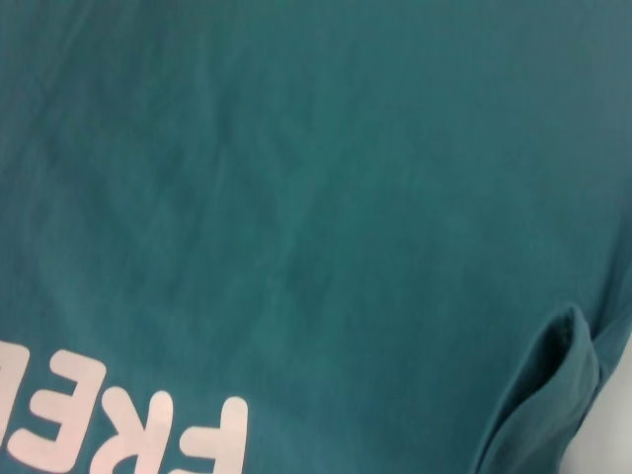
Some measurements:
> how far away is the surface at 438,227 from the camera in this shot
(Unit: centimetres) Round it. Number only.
31
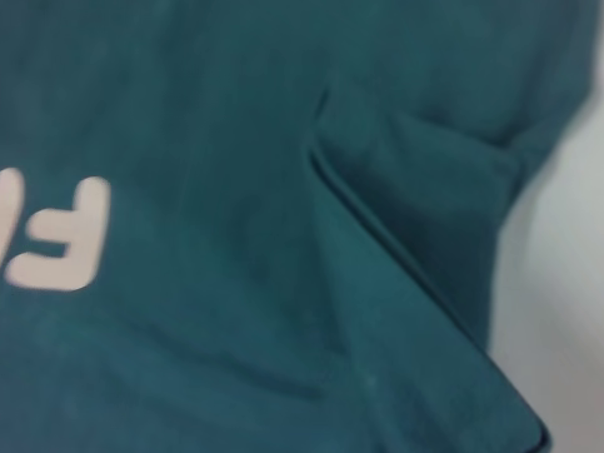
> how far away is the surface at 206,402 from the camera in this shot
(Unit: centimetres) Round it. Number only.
28
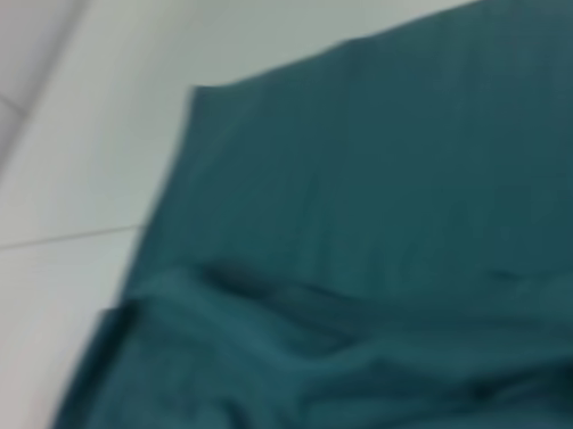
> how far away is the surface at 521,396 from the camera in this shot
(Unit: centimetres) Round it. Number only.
34
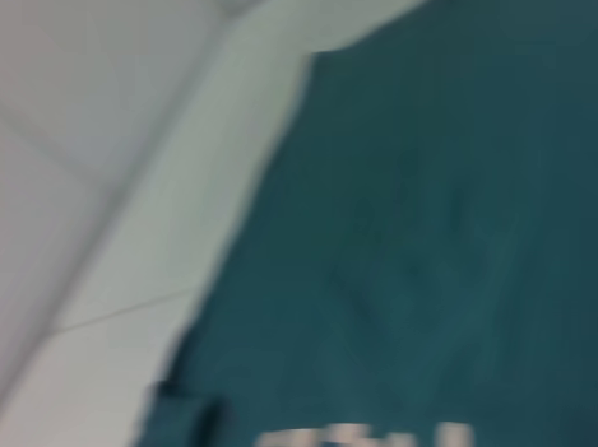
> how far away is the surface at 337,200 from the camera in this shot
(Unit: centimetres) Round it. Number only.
63
